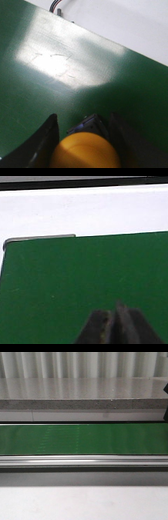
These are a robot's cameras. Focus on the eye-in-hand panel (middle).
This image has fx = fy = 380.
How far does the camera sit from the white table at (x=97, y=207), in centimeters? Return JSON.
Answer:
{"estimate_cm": 56.1}
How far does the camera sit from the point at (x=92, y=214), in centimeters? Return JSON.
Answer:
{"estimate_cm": 54.9}
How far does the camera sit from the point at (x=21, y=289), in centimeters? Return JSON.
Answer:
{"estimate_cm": 37.3}
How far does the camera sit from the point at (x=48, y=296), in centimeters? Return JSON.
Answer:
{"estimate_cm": 36.5}
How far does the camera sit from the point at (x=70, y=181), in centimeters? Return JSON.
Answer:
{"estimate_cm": 59.9}
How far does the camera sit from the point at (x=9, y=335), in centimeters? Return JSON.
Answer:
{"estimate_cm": 33.8}
